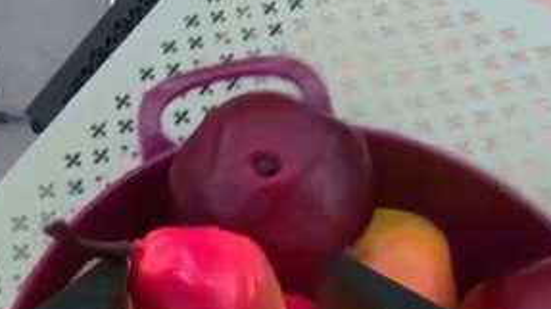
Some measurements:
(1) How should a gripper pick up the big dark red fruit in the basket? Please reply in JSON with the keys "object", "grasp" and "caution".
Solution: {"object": "big dark red fruit", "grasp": "open the fingers wide and close them gently on opposite sides of its round body", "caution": "avoid bumping the neighboring fruit and the basket handle, and keep a steady hold on its smooth skin"}
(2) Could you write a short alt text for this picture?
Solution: A maroon basket of colorful fruit sits on a pale surface with a pattern of cut-out holes.
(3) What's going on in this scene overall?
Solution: A maroon basket with a loop handle holds several pieces of fruit, including a big dark red one, a bright pinkish-red one and a yellow-orange one. It rests on a pale green-white surface perforated with small petal-shaped holes. Dark gripper fingers reach in from the bottom of the view.
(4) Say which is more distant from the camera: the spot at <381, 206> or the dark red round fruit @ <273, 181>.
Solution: The spot at <381, 206>.
